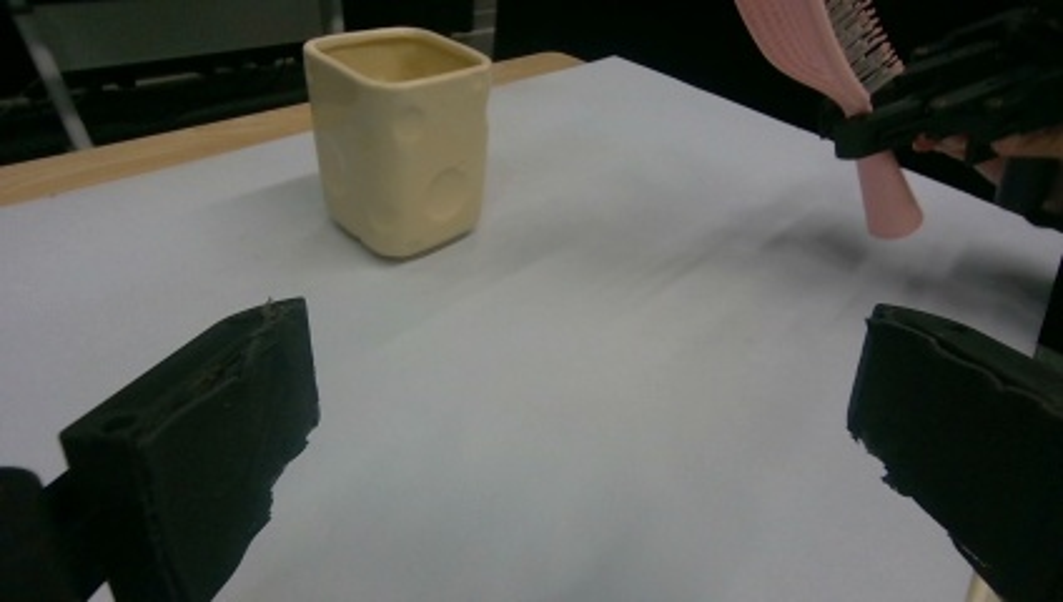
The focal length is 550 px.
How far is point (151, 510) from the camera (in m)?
0.056
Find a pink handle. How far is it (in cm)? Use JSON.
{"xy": [891, 209], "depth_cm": 32.6}
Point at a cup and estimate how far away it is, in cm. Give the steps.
Location: (419, 181)
Edge pixels: (317, 142), (485, 142)
Span in the image = 485 - 317 = 168 px
Physical span ≈ 9.6 cm
Depth = focal length · physical span / span in the image = 550 · 9.6 / 168 = 31.4 cm
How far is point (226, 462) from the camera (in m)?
0.066
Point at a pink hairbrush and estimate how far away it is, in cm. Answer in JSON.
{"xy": [821, 41], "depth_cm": 26.4}
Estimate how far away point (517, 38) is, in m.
1.551
